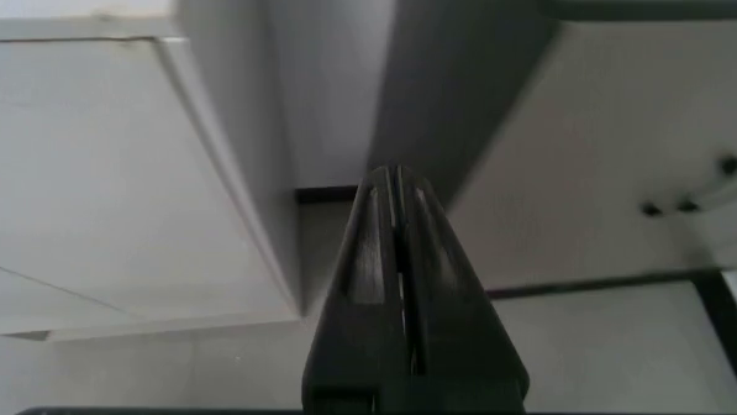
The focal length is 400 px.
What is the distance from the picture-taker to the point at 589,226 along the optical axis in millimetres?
573

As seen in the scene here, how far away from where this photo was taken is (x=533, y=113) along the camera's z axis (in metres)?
0.30

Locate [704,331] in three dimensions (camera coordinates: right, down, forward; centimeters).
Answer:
(88.1, 32.6, 107.6)

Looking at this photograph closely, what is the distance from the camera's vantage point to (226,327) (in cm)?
95.9

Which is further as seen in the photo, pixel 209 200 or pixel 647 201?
pixel 647 201

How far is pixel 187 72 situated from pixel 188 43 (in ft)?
0.05

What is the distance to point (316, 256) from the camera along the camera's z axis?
3.408 ft

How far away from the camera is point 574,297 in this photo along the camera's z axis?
1078mm

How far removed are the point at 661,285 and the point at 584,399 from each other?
0.39 metres

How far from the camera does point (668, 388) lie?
1017 millimetres

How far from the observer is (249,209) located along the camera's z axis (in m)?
0.38

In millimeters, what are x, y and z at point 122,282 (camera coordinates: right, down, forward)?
(-323, 98, 529)

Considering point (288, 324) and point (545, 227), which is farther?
point (288, 324)

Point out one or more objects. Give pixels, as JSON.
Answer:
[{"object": "black panel", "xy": [466, 90]}]

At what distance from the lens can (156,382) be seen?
0.90 m

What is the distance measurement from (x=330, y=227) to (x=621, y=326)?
0.80m

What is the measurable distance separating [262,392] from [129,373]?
29.9cm

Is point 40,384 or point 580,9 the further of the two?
point 40,384
